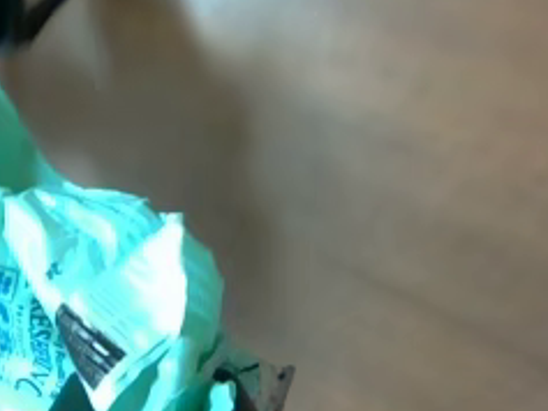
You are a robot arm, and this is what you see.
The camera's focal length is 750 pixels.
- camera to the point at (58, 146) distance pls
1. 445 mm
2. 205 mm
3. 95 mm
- 1.
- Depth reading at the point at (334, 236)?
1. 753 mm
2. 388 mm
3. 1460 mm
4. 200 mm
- 2.
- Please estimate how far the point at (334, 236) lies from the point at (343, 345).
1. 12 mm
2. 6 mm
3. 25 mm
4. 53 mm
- 4.
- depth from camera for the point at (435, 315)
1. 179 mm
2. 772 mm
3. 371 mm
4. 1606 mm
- 3.
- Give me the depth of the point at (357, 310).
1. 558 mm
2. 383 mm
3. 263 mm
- 2.
